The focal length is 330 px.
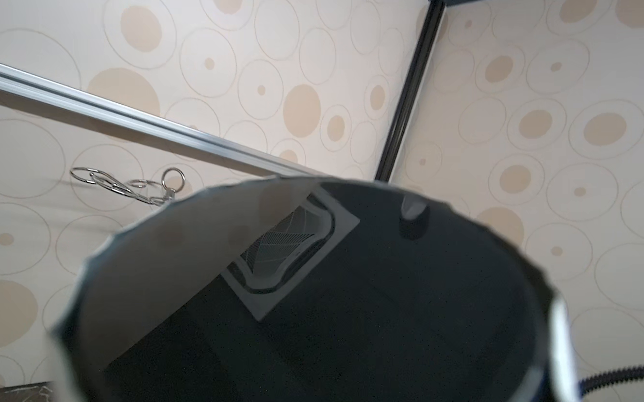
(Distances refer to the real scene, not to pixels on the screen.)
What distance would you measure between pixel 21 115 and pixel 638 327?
0.980 meters

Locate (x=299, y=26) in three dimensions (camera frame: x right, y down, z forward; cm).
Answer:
(-4.7, -32.3, 66.8)

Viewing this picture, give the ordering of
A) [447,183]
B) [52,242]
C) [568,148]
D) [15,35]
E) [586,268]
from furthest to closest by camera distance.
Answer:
1. [447,183]
2. [568,148]
3. [586,268]
4. [52,242]
5. [15,35]

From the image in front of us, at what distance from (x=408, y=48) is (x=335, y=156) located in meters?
0.344

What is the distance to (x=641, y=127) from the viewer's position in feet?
1.947

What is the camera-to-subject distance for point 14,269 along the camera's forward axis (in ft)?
1.476

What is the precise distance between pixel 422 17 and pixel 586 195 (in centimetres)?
56.6

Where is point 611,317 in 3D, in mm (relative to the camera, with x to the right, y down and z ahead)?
(492, 189, 577)

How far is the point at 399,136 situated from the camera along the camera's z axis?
0.916 m

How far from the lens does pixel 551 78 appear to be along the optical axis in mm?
701

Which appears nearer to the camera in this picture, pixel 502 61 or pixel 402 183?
pixel 502 61

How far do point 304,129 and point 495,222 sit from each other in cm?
45.9

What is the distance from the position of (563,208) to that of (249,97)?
63.3cm

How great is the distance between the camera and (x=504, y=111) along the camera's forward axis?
0.754 metres

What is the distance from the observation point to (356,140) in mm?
855

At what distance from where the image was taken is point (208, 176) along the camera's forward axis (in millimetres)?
622

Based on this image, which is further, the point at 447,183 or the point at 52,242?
the point at 447,183

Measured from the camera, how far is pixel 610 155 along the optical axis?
615 mm

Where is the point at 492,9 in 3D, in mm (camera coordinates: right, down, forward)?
(394, -414, 810)

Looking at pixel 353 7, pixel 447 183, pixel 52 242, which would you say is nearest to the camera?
pixel 52 242

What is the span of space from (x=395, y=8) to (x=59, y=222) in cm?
82.3

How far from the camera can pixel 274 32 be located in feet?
2.085
